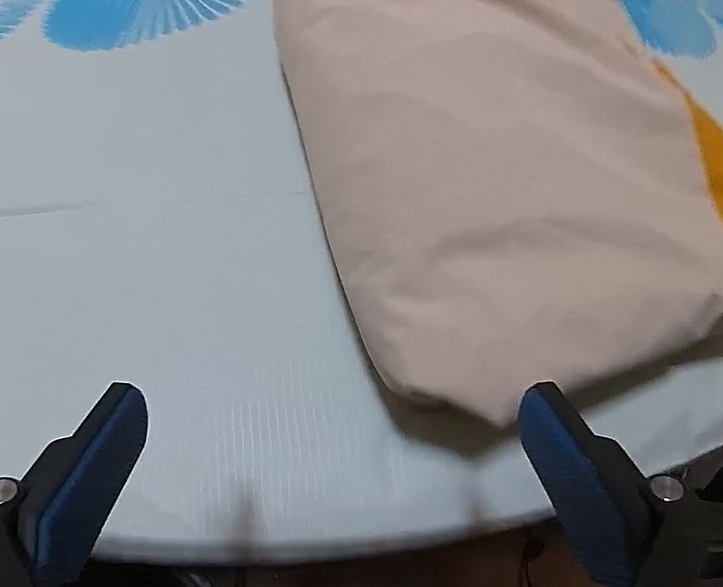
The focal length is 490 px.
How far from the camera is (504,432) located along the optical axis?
0.767 feet

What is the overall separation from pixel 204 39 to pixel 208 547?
0.389 m

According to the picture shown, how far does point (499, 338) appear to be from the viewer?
178 mm

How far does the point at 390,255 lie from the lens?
19.5 cm

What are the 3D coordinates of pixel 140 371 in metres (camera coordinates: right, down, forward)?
(-0.120, 0.044, 0.247)

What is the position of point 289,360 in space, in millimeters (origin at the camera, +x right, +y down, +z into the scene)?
(-37, 35, 253)

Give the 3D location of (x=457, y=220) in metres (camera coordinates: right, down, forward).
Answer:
(0.039, -0.029, 0.196)

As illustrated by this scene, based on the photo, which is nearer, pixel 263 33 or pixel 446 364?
pixel 446 364

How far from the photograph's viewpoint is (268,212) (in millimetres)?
296

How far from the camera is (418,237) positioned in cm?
19.4

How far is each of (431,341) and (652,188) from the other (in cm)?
14.8

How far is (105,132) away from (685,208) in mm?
387

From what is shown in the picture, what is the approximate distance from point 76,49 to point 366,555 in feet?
1.558

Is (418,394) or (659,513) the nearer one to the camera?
(659,513)

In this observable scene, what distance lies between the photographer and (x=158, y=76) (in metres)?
0.346

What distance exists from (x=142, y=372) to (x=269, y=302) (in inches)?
3.22

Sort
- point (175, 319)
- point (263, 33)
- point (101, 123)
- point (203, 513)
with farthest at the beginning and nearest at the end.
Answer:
point (263, 33)
point (101, 123)
point (175, 319)
point (203, 513)

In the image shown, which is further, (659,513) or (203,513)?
(203,513)

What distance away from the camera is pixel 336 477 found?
23.1 centimetres

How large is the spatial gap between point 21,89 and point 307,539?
0.435 m

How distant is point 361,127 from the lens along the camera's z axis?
0.223 meters

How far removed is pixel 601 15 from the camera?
26.9 cm

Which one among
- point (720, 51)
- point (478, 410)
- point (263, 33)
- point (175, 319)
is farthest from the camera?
point (720, 51)
